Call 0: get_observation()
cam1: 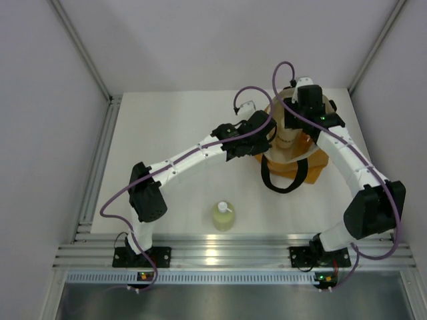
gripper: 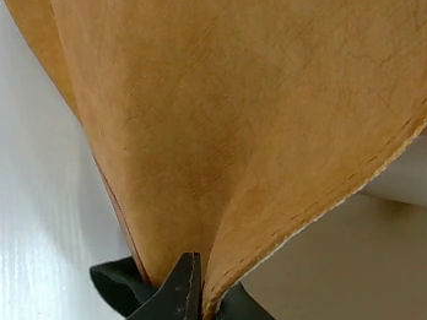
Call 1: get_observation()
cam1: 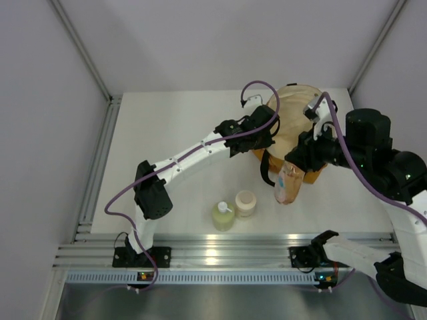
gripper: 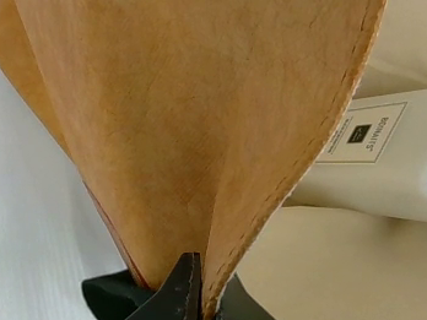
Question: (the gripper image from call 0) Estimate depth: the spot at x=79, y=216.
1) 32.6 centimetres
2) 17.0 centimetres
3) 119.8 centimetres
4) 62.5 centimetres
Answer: 1)

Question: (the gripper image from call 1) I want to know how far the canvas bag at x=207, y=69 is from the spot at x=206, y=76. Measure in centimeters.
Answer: 0.2 centimetres.

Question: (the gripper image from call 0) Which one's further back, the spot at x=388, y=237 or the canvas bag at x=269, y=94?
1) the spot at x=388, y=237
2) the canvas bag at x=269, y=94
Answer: 1)

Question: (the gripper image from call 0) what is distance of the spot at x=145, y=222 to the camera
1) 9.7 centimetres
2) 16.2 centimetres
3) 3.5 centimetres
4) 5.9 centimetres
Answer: 2)

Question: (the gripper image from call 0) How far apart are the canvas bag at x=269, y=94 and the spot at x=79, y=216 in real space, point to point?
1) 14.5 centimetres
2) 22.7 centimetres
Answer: 2)

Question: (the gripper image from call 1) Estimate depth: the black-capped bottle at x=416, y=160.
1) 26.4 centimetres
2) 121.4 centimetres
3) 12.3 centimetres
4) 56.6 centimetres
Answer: 1)

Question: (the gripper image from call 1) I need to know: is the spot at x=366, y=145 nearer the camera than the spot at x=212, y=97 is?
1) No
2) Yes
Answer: 1)

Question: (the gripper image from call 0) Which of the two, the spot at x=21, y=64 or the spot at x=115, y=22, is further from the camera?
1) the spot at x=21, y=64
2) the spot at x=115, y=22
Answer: 1)

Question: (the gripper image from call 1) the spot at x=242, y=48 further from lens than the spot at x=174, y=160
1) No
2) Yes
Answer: 1)

